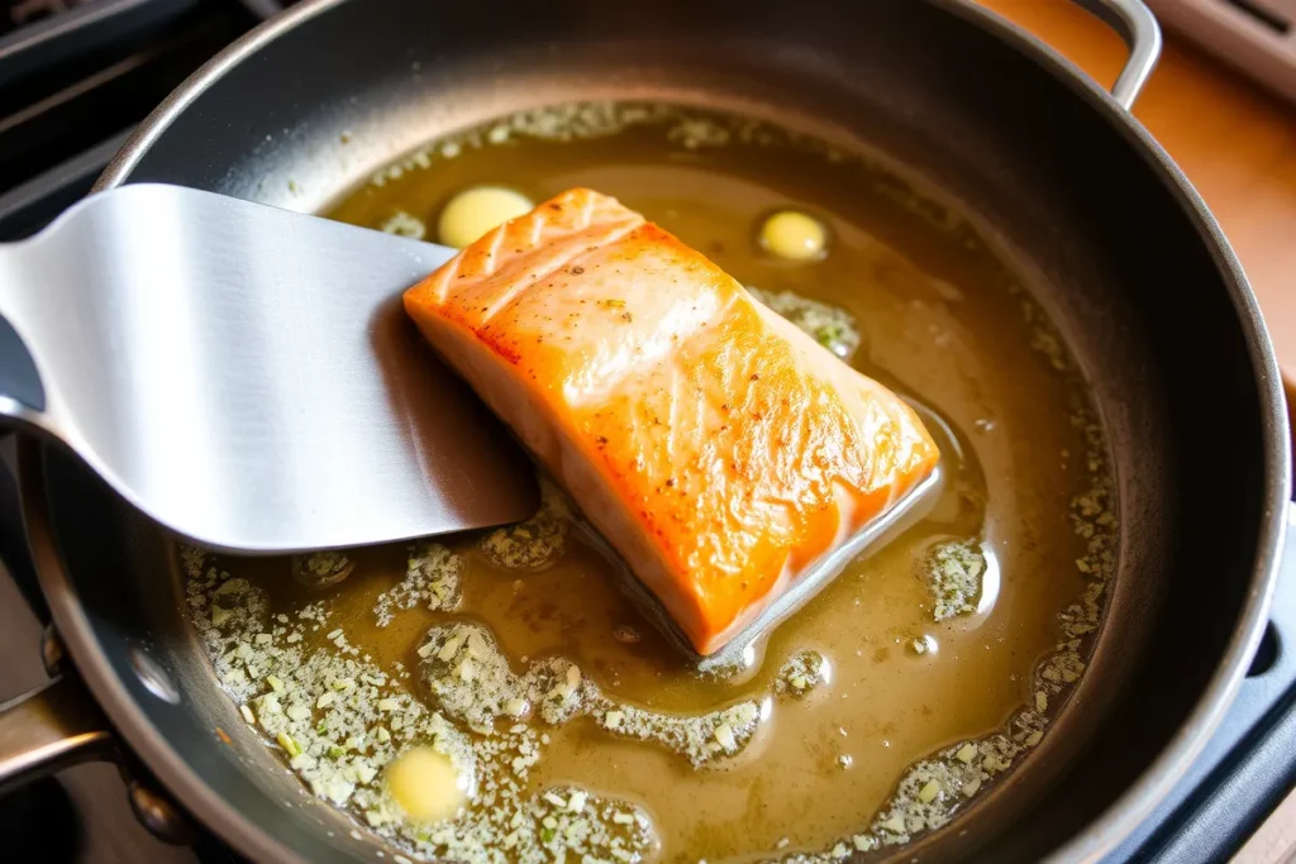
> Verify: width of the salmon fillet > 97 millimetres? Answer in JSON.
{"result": false}
